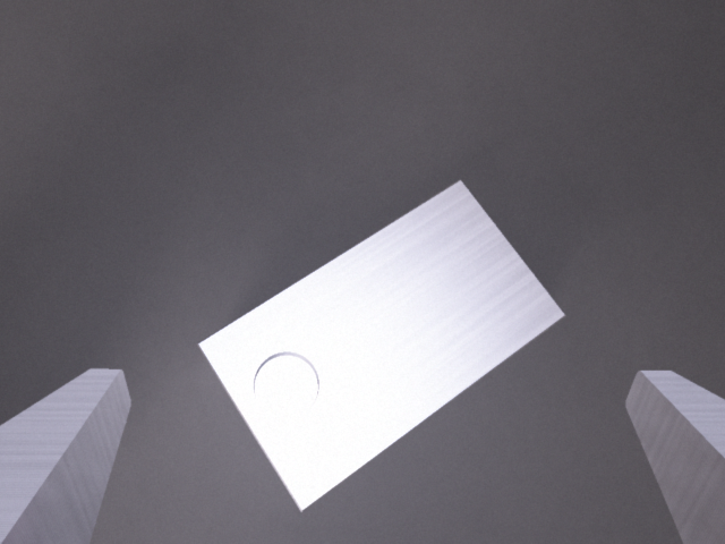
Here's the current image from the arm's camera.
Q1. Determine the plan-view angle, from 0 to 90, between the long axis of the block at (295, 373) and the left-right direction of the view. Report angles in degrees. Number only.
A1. 35

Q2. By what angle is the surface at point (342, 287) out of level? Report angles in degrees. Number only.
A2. 0

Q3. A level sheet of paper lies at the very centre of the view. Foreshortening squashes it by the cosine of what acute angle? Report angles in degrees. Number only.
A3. 18

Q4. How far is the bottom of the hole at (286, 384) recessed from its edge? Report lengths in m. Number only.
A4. 0.009

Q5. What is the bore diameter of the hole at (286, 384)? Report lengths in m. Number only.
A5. 0.017

